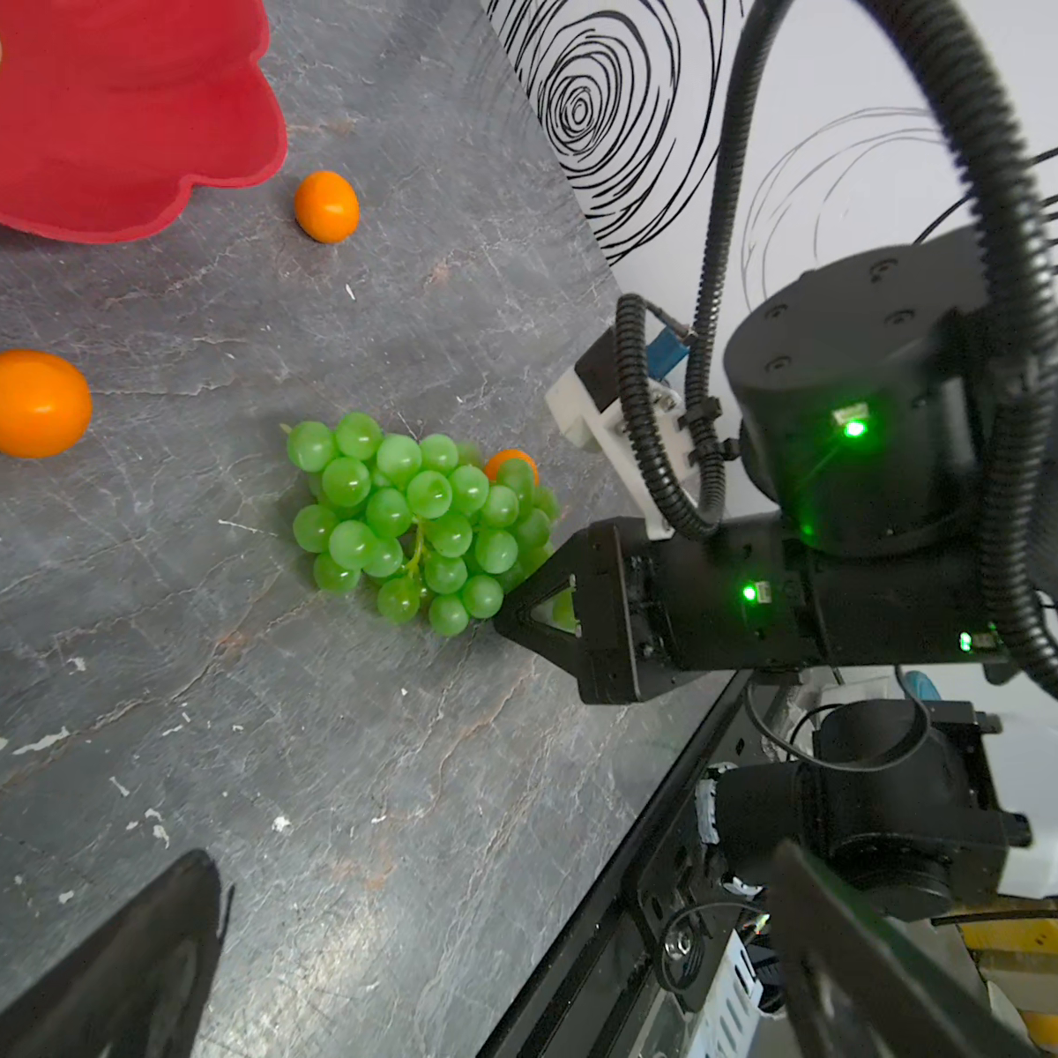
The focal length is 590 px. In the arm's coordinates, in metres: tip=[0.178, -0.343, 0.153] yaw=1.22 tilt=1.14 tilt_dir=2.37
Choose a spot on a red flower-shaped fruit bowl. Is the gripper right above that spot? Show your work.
Red flower-shaped fruit bowl: at (59, 115)
Going straight down, the gripper lands at: (188, 888)
Offset right in the picture ≈ -0.116 m
Offset up in the picture ≈ 0.263 m
Picture right, in the arm's axes = (cos(yaw), sin(yaw)) = (cos(1.22), sin(1.22)) = (0.344, 0.939)
Picture up, in the arm's axes = (-sin(yaw), cos(yaw)) = (-0.939, 0.344)
Move = offset right × picture right + offset up × picture up = -0.116 × (0.344, 0.939) + 0.263 × (-0.939, 0.344) = (-0.287, -0.018) m
New position = tip + move = (0.178, -0.343) + (-0.287, -0.018) = (-0.109, -0.361) m
Length of the move = √((-0.287)² + (-0.018)²) = 0.288 m
Lined up (within 0.02 m)? 0.288 ≥ 0.02, so no
